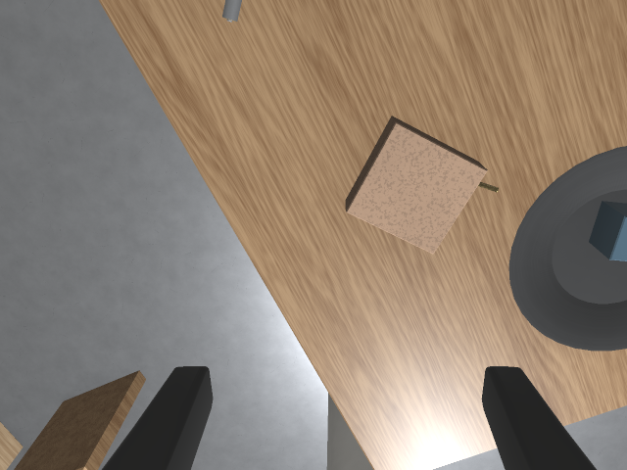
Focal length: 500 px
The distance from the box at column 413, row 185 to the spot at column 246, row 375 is 1.390 meters.
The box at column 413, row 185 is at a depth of 0.362 meters.
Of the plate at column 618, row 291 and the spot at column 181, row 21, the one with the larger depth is the plate at column 618, row 291.
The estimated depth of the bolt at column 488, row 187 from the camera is 0.384 meters.
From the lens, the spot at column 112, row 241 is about 1.465 meters away.
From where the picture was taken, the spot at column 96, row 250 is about 1.478 meters away.
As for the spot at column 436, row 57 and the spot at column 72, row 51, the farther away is the spot at column 72, row 51.
